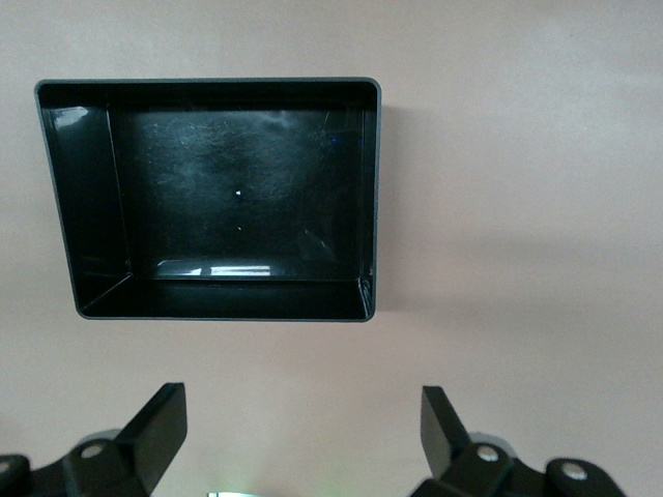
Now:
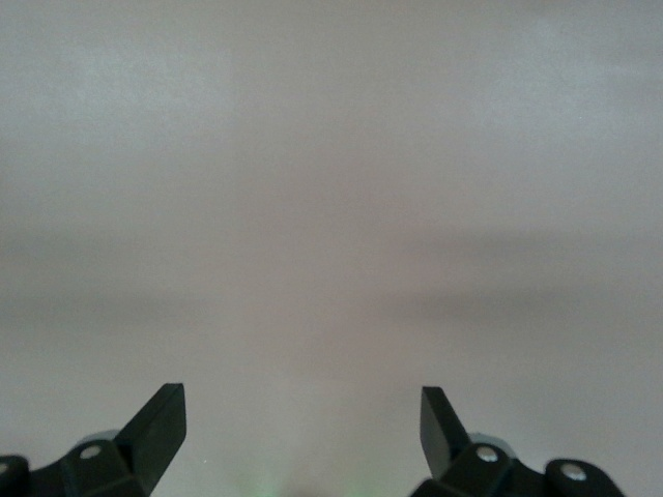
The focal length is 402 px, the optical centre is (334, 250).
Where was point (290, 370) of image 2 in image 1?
[265, 367]
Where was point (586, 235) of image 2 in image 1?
[582, 252]
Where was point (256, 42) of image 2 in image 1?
[247, 27]
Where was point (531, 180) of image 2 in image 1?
[528, 190]
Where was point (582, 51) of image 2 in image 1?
[592, 56]
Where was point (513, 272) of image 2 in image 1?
[502, 285]
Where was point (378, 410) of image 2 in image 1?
[353, 414]
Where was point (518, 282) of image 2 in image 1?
[506, 295]
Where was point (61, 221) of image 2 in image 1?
[40, 199]
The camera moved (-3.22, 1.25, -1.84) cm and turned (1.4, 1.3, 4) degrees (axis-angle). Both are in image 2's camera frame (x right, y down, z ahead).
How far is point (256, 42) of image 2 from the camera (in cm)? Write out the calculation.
Match in image 1: (247, 27)
Lens distortion: small
Corrected for the turn = (247, 27) rotated by (-1.4, -1.3, -4) degrees = (224, 45)
Disparity in x = 224 - 256 = -32 px
Pixels from centre = 224 - 334 = -110 px
Depth = (focal length × move right - pixels from centre × move ahead) / disparity = (402 × (-3.22) - (-110) × (-1.84)) / (-32) = (-1294.44 - 202.4) / (-32) = -1496.84 / (-32) = 46.8 cm
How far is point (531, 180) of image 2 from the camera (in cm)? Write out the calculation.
Match in image 1: (528, 190)
Lens distortion: small
Corrected for the turn = (528, 190) rotated by (-1.4, -1.3, -4) degrees = (512, 188)
Disparity in x = 512 - 531 = -19 px
Pixels from centre = 512 - 334 = 178 px
Depth = (focal length × move right - pixels from centre × move ahead) / disparity = (402 × (-3.22) - 178 × (-1.84)) / (-19) = (-1294.44 - (-327.52)) / (-19) = -966.92 / (-19) = 50.9 cm
